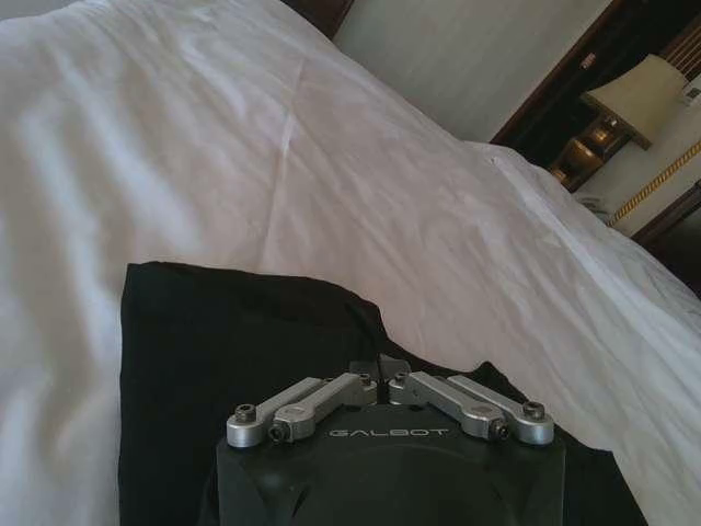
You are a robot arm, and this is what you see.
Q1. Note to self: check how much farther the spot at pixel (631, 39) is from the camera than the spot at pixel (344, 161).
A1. 233.6 centimeters

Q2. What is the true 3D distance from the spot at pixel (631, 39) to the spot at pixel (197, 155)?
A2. 360.0 centimeters

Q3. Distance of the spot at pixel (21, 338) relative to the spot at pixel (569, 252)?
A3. 110.9 centimeters

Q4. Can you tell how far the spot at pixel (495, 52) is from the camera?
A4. 318.3 centimeters

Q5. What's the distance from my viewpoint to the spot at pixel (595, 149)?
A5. 227.5 centimeters

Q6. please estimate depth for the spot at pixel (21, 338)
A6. 20.3 centimeters

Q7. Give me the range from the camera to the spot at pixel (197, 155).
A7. 40.5 centimeters

